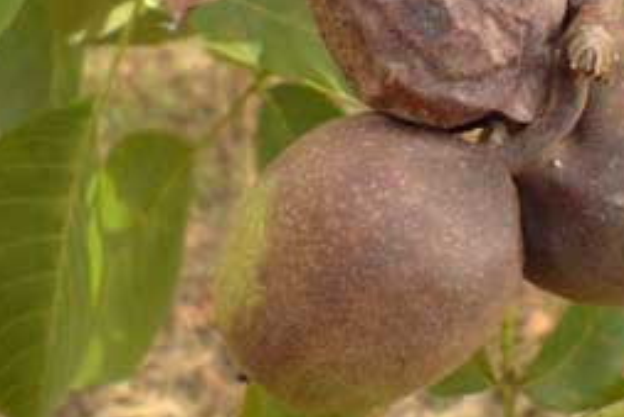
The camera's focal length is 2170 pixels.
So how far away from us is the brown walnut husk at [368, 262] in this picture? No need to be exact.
34cm from the camera.
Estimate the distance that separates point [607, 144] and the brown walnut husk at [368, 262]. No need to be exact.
About 5cm apart.
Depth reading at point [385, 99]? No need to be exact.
I'd say 35cm.
